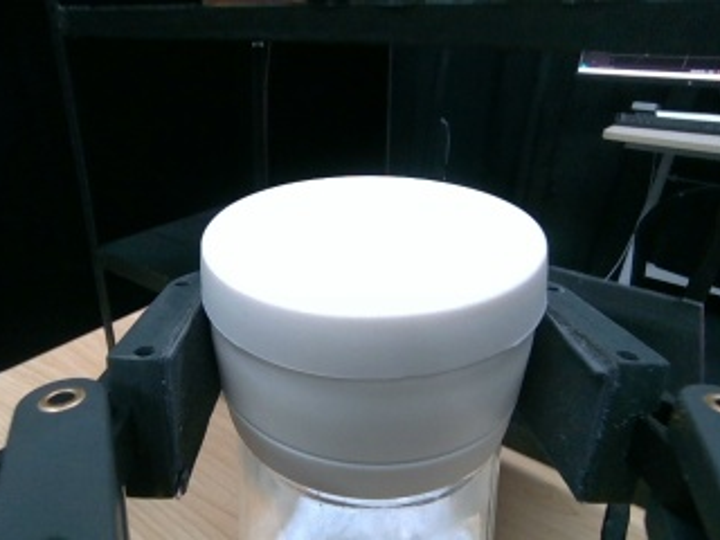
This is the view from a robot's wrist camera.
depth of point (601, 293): 29.4cm
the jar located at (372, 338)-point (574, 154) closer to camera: The jar located at (372, 338)
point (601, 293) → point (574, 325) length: 23.8cm
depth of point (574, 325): 8.0cm
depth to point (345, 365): 6.1cm
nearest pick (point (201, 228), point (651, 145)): Point (201, 228)
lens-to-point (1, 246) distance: 94.8cm
